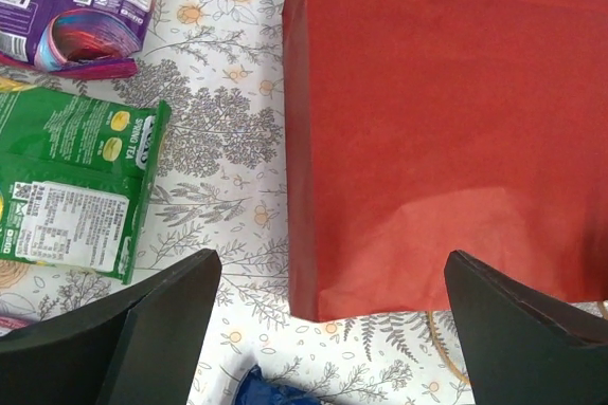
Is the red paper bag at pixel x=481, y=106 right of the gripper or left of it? right
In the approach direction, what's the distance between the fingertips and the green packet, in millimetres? 136 millimetres
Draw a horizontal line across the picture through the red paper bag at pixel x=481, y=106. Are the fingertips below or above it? below
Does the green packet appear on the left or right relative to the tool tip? left
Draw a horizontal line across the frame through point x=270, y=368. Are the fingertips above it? yes
